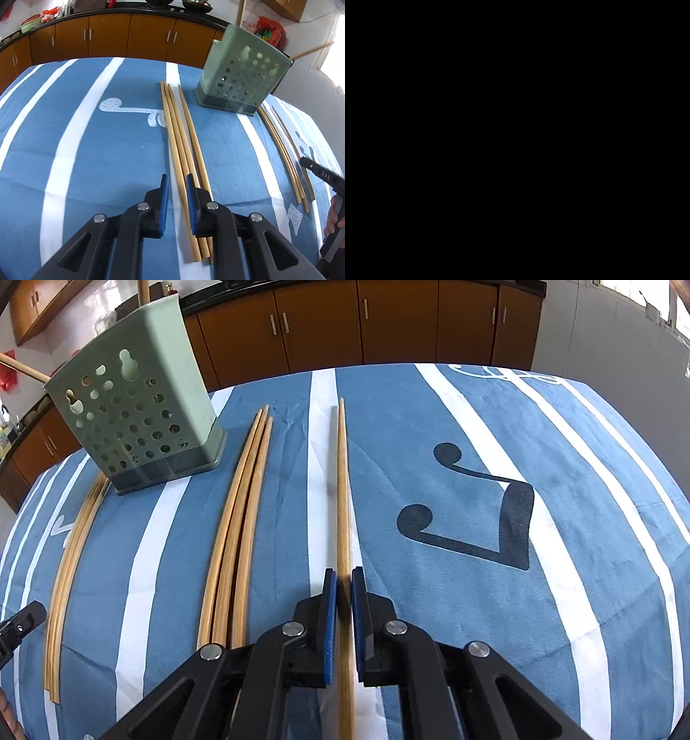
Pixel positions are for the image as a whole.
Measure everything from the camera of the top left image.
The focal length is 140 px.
Checking: how far is the green perforated utensil holder seen at <242, 77> from pixel <106, 44>, in m? Straight line: 1.320 metres.
Looking at this photo, what's the depth of the green perforated utensil holder seen at <242, 77>, in m? Roughly 0.192 metres.
Would you say pixel <212, 61> lies more than 0.4 metres from where the camera is? (Y/N) N
How far is pixel <74, 106> from me, looking through this camera, in m? It's 0.174 metres away.
